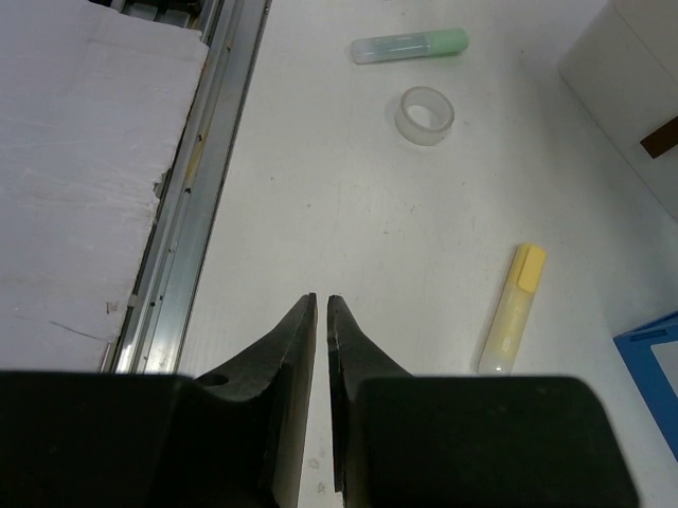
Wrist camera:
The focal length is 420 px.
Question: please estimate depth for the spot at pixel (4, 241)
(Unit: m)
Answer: 0.288 metres

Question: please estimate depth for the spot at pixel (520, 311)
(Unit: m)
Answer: 0.316 metres

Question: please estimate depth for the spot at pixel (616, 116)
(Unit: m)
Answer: 0.398 metres

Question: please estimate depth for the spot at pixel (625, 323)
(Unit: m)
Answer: 0.342 metres

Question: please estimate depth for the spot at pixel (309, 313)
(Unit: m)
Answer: 0.129 metres

